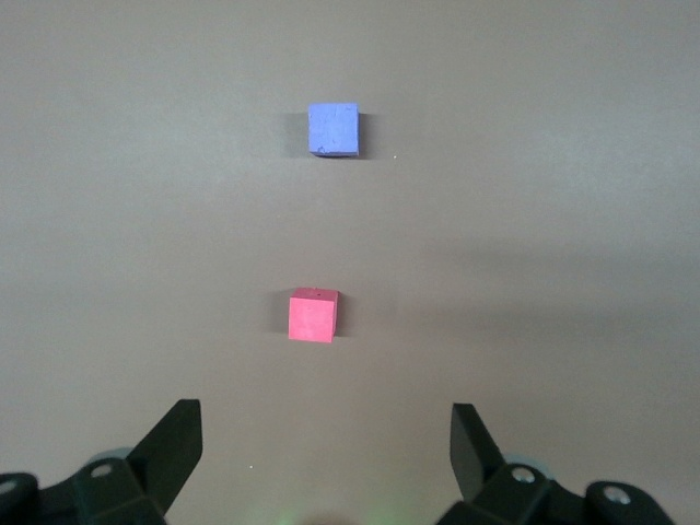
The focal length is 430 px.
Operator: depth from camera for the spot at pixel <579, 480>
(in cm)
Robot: approx. 65.8cm
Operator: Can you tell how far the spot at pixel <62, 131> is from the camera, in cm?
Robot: approx. 59.8cm
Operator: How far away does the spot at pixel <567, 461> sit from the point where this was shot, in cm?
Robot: approx. 65.3cm
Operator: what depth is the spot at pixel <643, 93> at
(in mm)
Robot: approx. 560mm
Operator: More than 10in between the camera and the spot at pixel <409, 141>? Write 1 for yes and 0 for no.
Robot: 1
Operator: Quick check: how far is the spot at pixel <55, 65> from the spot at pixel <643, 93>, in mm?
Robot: approx. 802mm
